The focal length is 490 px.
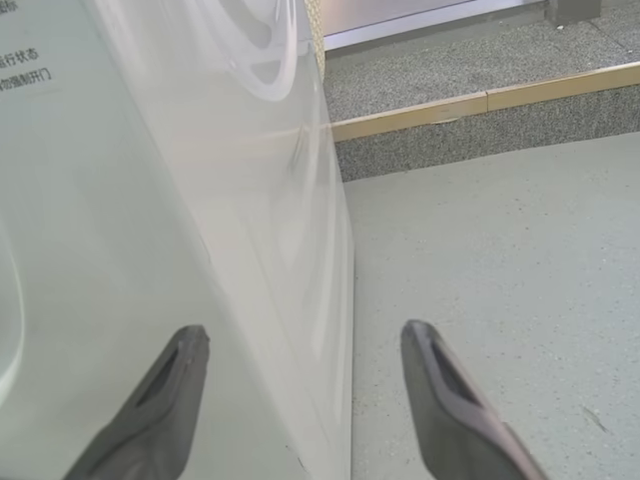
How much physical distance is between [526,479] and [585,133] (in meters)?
0.946

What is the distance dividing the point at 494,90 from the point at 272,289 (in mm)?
698

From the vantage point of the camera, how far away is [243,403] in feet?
0.880

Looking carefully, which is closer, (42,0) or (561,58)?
(42,0)

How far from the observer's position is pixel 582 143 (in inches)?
34.82

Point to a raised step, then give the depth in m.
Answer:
[615, 81], 0.823 m

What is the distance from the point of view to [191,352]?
0.093 meters

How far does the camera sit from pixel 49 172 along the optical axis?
179 mm

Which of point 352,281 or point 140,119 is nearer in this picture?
point 140,119

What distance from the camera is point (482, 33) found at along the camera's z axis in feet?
3.329

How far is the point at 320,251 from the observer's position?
444mm

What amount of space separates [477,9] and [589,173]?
419 millimetres

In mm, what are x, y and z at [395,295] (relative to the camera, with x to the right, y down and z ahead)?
(102, 79, 684)

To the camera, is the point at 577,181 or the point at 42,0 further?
the point at 577,181

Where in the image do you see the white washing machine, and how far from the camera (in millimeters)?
(86,211), 189 millimeters

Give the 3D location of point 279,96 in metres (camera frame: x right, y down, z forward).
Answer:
(-0.031, -0.103, 0.363)

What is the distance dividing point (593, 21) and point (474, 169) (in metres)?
0.367

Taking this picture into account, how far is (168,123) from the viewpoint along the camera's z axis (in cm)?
18.2

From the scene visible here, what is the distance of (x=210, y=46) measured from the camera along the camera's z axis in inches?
9.17
